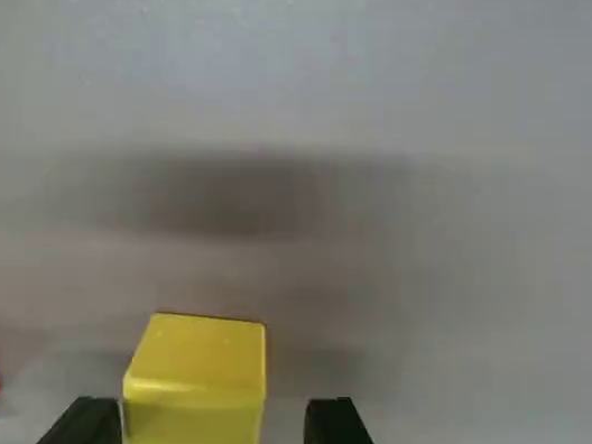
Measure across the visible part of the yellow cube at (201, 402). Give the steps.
True span ~ 4.7 cm
Endpoints: (124, 395), (262, 409)
Span in pixels = sqrt((262 - 124)**2 + (409 - 395)**2) = 139 px
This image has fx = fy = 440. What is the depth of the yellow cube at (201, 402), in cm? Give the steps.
Depth = focal length * true span / span in pixels = 440 * 4.7 / 139 = 14.9 cm
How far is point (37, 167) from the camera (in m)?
0.167
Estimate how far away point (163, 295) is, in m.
0.188
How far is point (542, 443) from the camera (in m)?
0.214
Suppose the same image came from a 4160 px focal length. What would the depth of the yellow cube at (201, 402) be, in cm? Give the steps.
Depth = focal length * true span / span in pixels = 4160 * 4.7 / 139 = 140.7 cm
